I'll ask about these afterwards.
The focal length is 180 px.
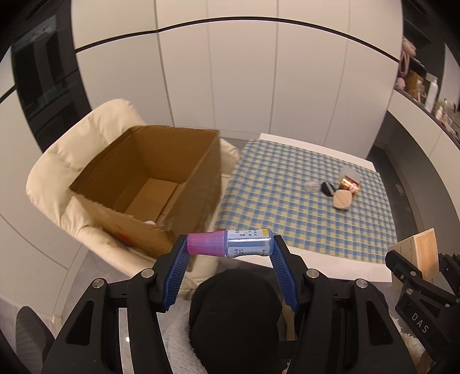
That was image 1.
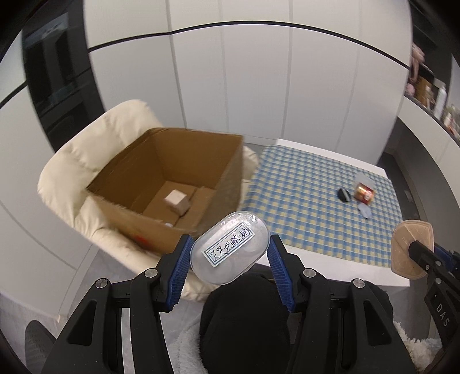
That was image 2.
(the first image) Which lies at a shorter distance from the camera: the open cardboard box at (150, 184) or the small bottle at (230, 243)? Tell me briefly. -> That's the small bottle.
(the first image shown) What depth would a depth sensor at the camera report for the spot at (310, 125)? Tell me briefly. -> I'd estimate 116.7 centimetres.
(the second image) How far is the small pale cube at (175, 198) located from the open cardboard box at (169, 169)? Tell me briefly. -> The distance is about 13.5 centimetres.
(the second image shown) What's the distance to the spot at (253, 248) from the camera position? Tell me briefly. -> That's 10.9 centimetres.
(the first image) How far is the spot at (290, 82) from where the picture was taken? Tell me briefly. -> Estimated at 97.0 centimetres.
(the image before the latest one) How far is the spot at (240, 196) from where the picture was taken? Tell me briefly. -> The spot at (240, 196) sits about 48.7 centimetres away.
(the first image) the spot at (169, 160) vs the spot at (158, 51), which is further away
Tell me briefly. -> the spot at (158, 51)
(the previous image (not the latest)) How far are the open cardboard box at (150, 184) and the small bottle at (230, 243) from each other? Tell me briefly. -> approx 55.2 centimetres
